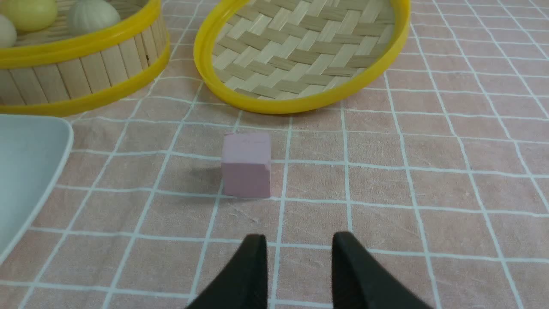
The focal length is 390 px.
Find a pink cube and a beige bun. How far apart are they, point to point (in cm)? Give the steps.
Pink cube: at (246, 164), depth: about 26.2 cm
Beige bun: at (93, 16), depth: about 37.5 cm
Gap across the image: about 21.2 cm
Depth gap = 37.5 - 26.2 = 11.3 cm
Distance = sqrt(gap across the image^2 + depth gap^2) = sqrt(21.2^2 + 11.3^2) = 24.0 cm
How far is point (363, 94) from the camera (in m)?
0.39
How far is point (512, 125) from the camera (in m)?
0.35
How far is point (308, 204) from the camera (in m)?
0.28
